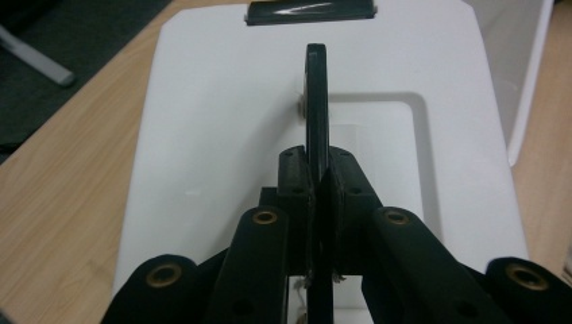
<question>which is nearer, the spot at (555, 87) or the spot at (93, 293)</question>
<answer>That would be the spot at (93, 293).</answer>
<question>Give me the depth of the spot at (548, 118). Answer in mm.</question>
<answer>345 millimetres.</answer>
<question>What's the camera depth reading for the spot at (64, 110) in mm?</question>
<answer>The spot at (64, 110) sits about 403 millimetres away.</answer>
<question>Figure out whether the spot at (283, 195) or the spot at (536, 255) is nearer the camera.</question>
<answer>The spot at (283, 195) is nearer the lens.</answer>
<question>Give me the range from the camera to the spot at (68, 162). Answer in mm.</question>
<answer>It's roughly 366 millimetres from the lens.</answer>
